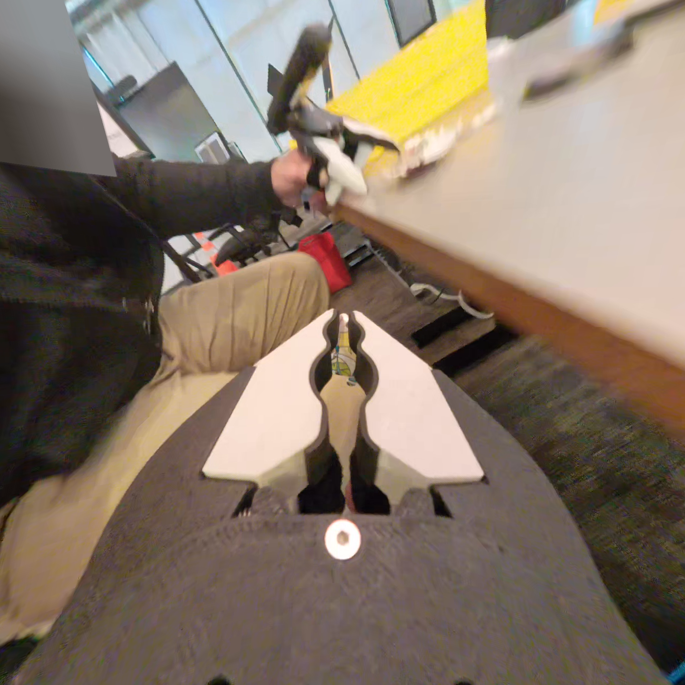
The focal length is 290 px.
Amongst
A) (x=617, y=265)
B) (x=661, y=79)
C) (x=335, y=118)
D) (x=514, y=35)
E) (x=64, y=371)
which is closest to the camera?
(x=617, y=265)

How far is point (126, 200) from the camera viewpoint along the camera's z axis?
1.349ft

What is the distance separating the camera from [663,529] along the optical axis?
1.662 feet

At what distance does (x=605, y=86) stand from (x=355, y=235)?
93.14 inches

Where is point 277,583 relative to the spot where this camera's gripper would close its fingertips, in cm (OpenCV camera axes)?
(-1.1, 5.2, -10.8)

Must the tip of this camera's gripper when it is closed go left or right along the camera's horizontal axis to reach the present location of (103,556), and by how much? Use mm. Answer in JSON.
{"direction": "left", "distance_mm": 43}

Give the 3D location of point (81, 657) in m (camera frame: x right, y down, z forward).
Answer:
(-0.034, 0.041, 0.038)

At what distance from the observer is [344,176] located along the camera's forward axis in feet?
1.14

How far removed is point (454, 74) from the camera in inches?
17.80

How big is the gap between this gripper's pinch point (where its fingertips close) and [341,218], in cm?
31.8

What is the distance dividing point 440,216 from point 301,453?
0.617ft

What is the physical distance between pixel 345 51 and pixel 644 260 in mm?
5676

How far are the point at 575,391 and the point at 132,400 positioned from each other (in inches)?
36.77

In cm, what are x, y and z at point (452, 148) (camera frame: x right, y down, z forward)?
(11.6, -20.4, 30.3)

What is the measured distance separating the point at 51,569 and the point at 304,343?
1.008 ft

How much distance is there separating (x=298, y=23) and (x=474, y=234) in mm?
5535

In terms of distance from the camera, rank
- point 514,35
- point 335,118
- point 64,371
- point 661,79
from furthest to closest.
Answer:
1. point 514,35
2. point 335,118
3. point 64,371
4. point 661,79

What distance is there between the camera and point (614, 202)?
0.12 m

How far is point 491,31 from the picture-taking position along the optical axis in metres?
1.19

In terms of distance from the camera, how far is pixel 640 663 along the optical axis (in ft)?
0.13

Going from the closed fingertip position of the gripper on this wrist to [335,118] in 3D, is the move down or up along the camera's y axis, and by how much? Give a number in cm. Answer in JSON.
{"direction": "up", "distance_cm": 28.9}

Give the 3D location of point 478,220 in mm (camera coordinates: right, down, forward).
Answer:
(79, -71, 168)

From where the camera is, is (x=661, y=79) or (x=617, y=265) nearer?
(x=617, y=265)

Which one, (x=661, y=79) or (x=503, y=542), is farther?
(x=661, y=79)

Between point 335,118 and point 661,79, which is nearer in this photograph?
point 661,79

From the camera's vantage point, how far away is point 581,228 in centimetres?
12.0

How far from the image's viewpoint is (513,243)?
0.444 ft
